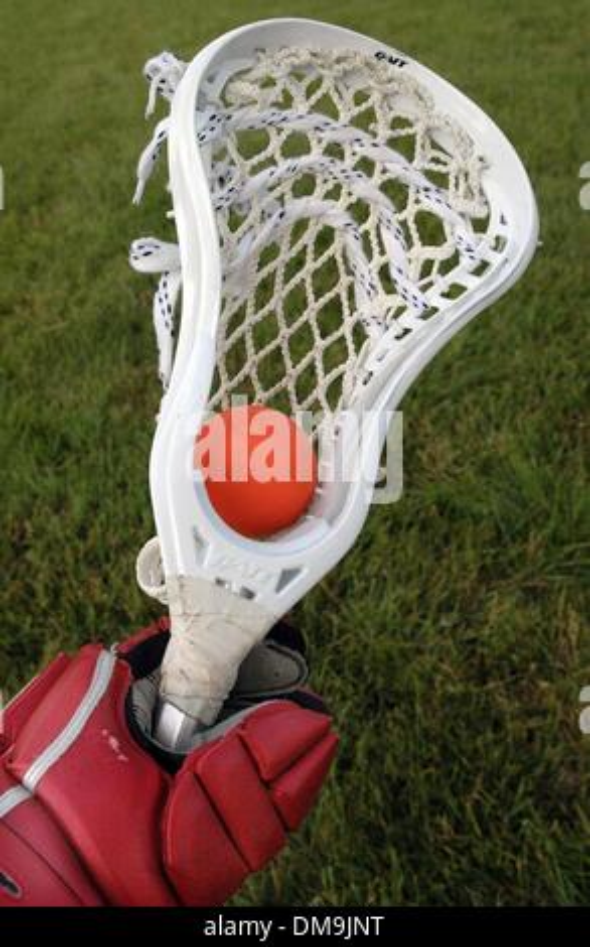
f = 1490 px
Can I get the width of the orange lacrosse ball?
=> About 6.0 cm.
Which one is less deep in the scene, the lacrosse stick mesh net or the lacrosse stick shaft?
=> It looks like the lacrosse stick shaft is nearer.
Report the point-to-point distance between the lacrosse stick mesh net near (325, 222) and the orange lacrosse ball near (256, 468).
=> About 16.5 cm apart.
What distance is the orange lacrosse ball from the camera at?
=> The camera is 67.2 cm from the orange lacrosse ball.
